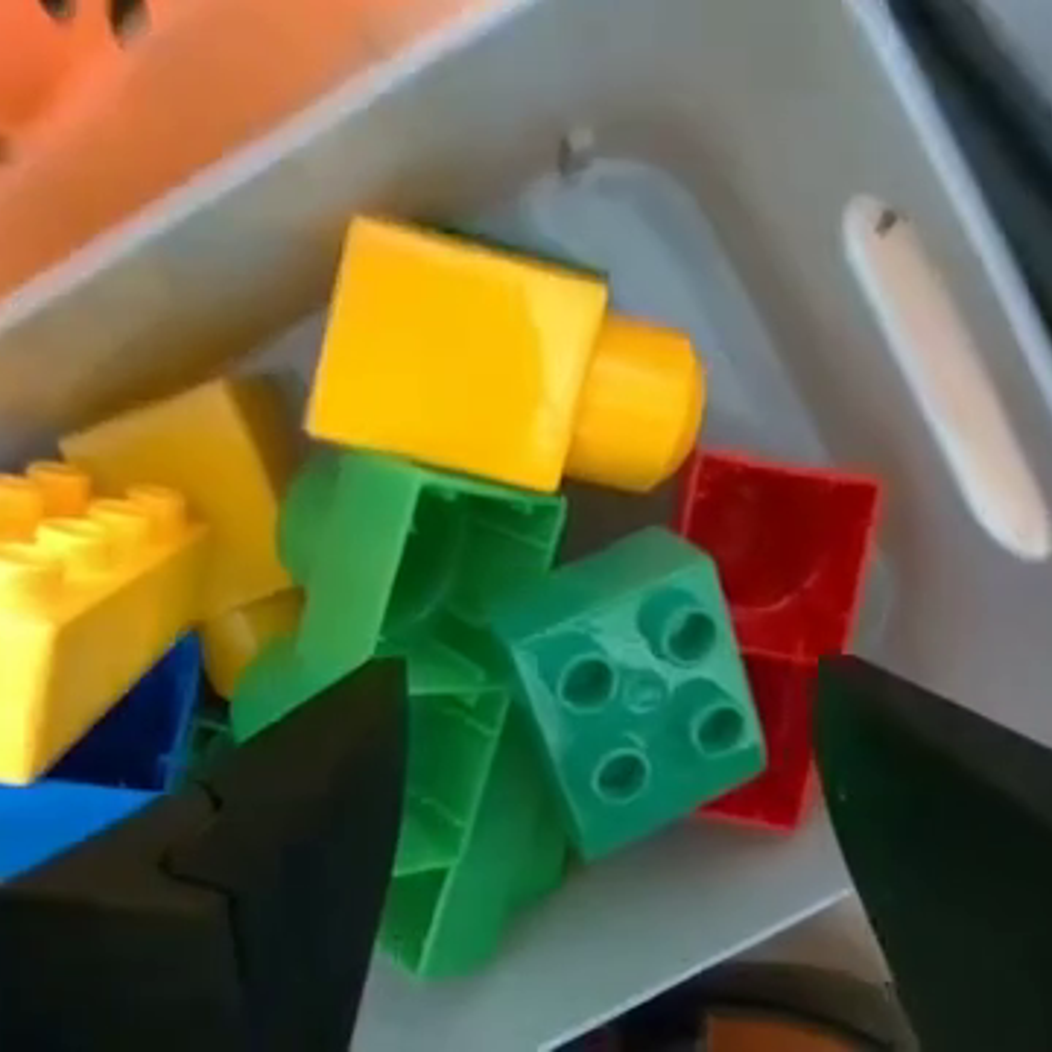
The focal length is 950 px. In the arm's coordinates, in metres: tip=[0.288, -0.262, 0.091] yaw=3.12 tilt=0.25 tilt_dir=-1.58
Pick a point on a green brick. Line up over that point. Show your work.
Green brick: pixel (615, 632)
Spot straight below the gripper: (594, 646)
Offset right in the image ≈ 0.003 m
Offset up in the image ≈ 0.002 m
Image right, in the arm's axes = (cos(yaw), sin(yaw)) = (cos(3.12), sin(3.12)) = (-1.000, 0.022)
Image up, in the arm's axes = (-sin(yaw), cos(yaw)) = (-0.022, -1.000)
Move = offset right × image right + offset up × image up = 0.003 × (-1.000, 0.022) + 0.002 × (-0.022, -1.000) = (-0.003, -0.002) m
New position = tip + move = (0.288, -0.262) + (-0.003, -0.002) = (0.285, -0.264) m
Distance to move = √((-0.003)² + (-0.002)²) = 0.004 m
Lined up to begin with (within 0.02 m)? 0.004 < 0.02, so yes
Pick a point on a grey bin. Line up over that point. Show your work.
Grey bin: pixel (661, 135)
Spot straight below the gripper: (594, 646)
Offset right in the image ≈ 0.013 m
Offset up in the image ≈ 0.080 m
Image right, in the arm's axes = (cos(yaw), sin(yaw)) = (cos(3.12), sin(3.12)) = (-1.000, 0.022)
Image up, in the arm's axes = (-sin(yaw), cos(yaw)) = (-0.022, -1.000)
Move = offset right × image right + offset up × image up = 0.013 × (-1.000, 0.022) + 0.080 × (-0.022, -1.000) = (-0.015, -0.080) m
New position = tip + move = (0.288, -0.262) + (-0.015, -0.080) = (0.273, -0.342) m
Distance to move = √((-0.015)² + (-0.080)²) = 0.081 m
Lined up to begin with (within 0.02 m)? 0.081 ≥ 0.02, so no
